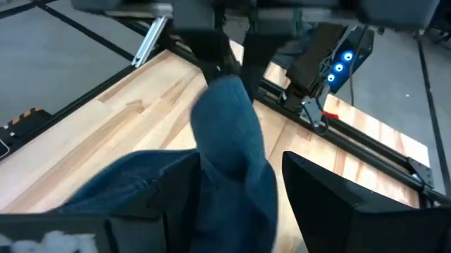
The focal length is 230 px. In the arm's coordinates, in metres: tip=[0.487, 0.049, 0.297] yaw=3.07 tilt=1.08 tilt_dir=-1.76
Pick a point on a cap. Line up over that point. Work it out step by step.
Cap: at (229, 140)
Spot straight below the gripper: below the image
Error right in the image ≈ -0.014 m
Error up in the image ≈ -0.003 m
Image right, in the arm's axes = (cos(yaw), sin(yaw)) = (cos(3.07), sin(3.07)) = (-0.997, 0.072)
Image up, in the arm's axes = (-sin(yaw), cos(yaw)) = (-0.072, -0.997)
Move = error right × image right + error up × image up = -0.014 × (-0.997, 0.072) + (-0.003) × (-0.072, -0.997) = (0.014, 0.002) m
New position = tip + move = (0.487, 0.049) + (0.014, 0.002) = (0.501, 0.051) m
Distance to move = √(0.014² + 0.002²) = 0.014 m
Lined up before moving (within 0.02 m)? 0.014 < 0.02, so yes
